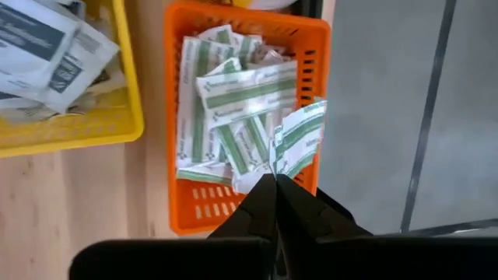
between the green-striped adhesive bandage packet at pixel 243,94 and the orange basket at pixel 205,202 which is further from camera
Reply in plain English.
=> Comparing how far the green-striped adhesive bandage packet at pixel 243,94 and the orange basket at pixel 205,202 are from the camera, the farther is the orange basket.
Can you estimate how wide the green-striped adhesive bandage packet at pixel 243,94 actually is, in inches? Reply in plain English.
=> The width of the green-striped adhesive bandage packet at pixel 243,94 is 1.2in.
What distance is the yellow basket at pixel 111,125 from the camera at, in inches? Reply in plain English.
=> Looking through the camera, the yellow basket at pixel 111,125 is about 6.5in away.
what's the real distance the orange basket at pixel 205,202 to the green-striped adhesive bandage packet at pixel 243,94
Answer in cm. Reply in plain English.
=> In the real scene, the orange basket at pixel 205,202 and the green-striped adhesive bandage packet at pixel 243,94 are separated by 9.3cm, point to point.
